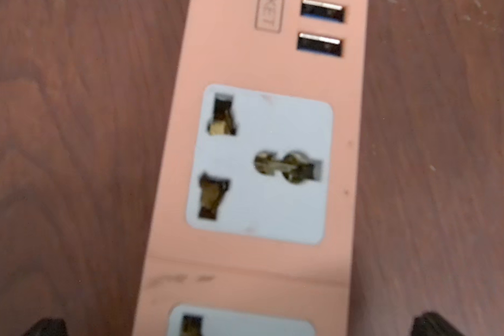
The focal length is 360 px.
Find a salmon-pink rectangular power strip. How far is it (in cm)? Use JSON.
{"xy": [240, 322], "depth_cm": 8.3}
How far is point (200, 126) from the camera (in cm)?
9.2
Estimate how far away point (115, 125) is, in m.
0.117
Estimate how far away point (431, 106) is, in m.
0.128
